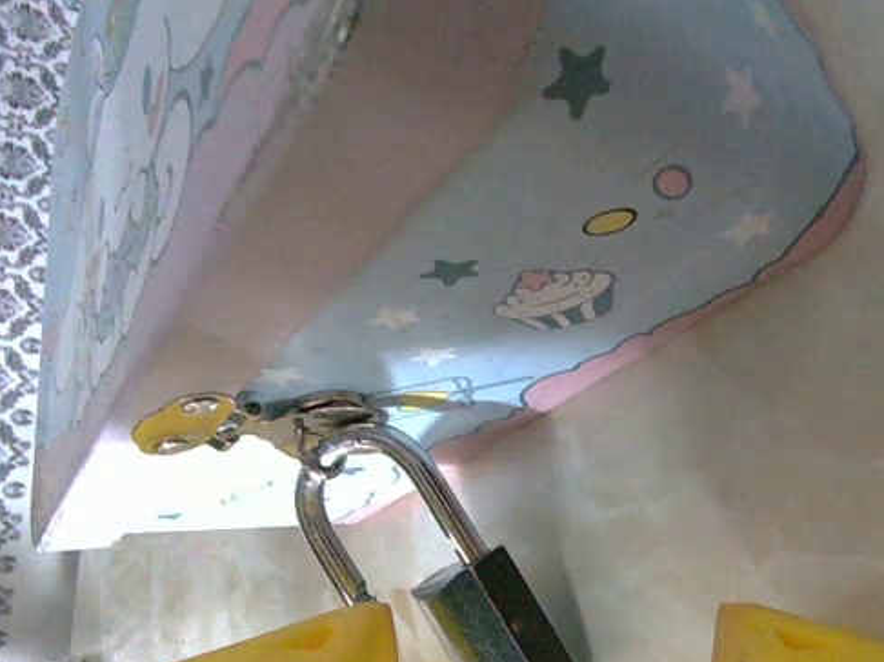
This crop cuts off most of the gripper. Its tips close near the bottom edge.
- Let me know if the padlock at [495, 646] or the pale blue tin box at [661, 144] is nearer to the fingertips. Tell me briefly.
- Should be the padlock.
